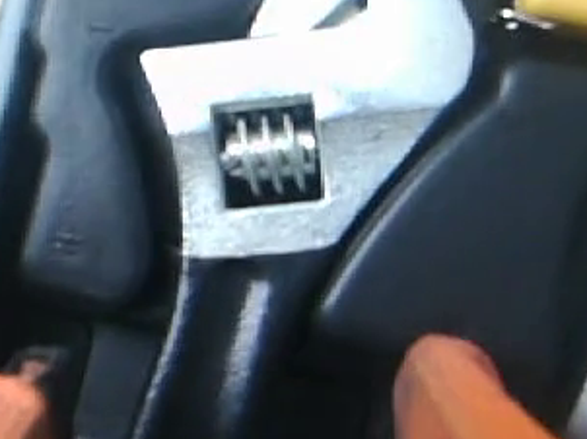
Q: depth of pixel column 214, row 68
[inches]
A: 5.6 in
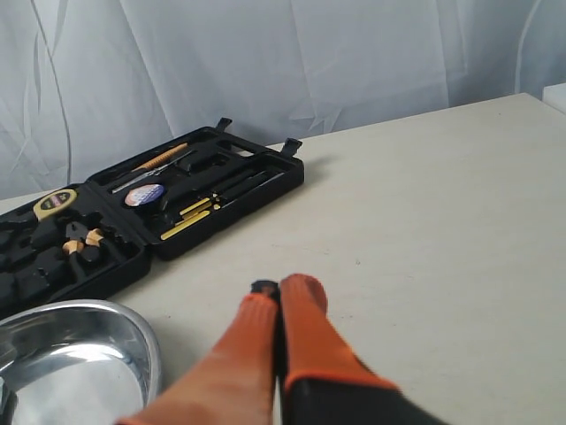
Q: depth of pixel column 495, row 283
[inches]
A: 14.2 in
